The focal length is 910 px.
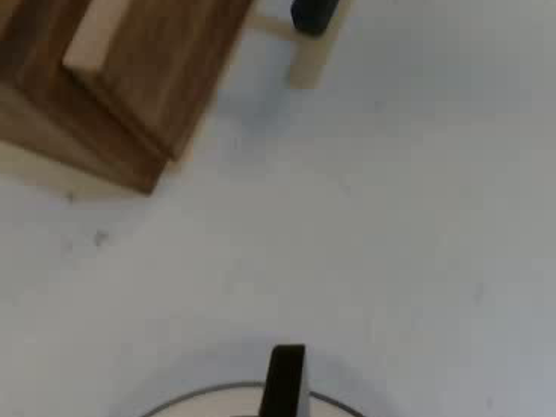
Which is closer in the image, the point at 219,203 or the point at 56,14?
the point at 56,14

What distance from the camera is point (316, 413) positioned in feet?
1.353

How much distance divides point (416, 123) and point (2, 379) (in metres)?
0.235

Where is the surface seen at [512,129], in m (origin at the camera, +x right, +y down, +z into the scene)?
(0.113, -0.038, 0.433)

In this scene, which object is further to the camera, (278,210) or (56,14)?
(278,210)

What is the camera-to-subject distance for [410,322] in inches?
16.44

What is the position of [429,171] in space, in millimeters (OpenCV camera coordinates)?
(73, -18, 436)

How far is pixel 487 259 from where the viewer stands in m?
0.419

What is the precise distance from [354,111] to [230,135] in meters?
0.064

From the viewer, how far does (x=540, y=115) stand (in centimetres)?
43.2

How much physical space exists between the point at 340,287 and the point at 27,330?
0.505ft

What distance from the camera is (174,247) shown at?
0.451m

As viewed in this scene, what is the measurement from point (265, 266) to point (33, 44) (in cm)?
15.4

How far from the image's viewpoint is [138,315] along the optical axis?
445 mm

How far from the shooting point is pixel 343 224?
43.7cm

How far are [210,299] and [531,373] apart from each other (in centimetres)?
15.3

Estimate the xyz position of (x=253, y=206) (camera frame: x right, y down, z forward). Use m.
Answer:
(-0.012, -0.001, 0.449)

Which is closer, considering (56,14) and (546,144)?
(56,14)

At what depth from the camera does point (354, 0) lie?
46.9cm

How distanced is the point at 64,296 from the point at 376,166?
16.5 cm

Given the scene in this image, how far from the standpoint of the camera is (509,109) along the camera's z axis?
437 mm
